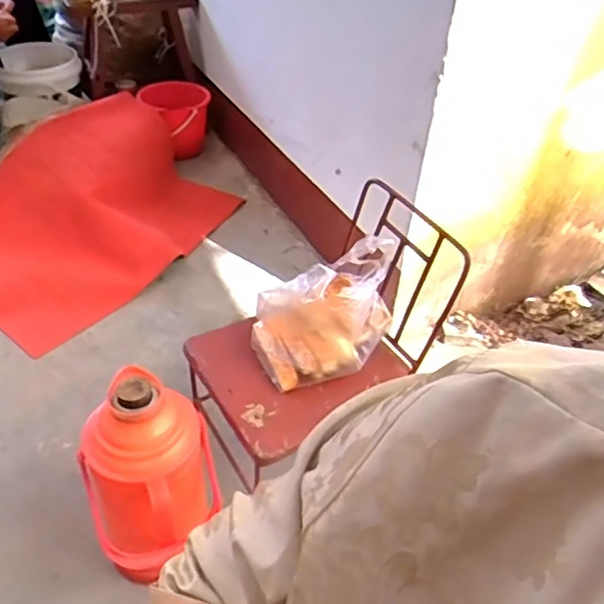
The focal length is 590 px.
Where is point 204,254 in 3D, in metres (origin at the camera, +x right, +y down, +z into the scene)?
(-0.255, -0.124, 1.559)

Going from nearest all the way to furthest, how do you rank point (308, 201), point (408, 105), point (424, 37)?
point (424, 37) < point (408, 105) < point (308, 201)

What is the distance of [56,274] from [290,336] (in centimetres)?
76.7

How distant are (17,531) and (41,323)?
573mm

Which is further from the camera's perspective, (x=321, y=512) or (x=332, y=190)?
(x=332, y=190)

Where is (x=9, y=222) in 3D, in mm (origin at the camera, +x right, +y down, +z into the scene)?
(-765, -207, 1552)

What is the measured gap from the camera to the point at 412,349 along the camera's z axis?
1.515m

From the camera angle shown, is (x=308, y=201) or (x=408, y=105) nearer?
(x=408, y=105)

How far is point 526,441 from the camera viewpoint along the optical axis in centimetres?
20.3

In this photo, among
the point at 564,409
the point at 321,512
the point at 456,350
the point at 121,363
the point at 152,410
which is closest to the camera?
the point at 564,409

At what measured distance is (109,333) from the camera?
51.93 inches

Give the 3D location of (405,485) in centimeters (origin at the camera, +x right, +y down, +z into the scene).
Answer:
(3.8, 6.9, 22.2)

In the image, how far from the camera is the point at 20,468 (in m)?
1.082

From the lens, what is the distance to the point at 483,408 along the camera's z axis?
217 mm

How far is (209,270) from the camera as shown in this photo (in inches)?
60.38

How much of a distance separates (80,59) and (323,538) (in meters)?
2.063

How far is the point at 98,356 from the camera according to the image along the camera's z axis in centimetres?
126.5

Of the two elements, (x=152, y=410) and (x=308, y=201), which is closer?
(x=152, y=410)

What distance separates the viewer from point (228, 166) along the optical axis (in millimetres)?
1929

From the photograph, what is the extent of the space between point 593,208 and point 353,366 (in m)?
1.011

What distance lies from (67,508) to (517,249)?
1.167 meters

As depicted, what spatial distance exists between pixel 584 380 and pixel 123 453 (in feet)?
2.152

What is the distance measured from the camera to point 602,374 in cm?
20.4
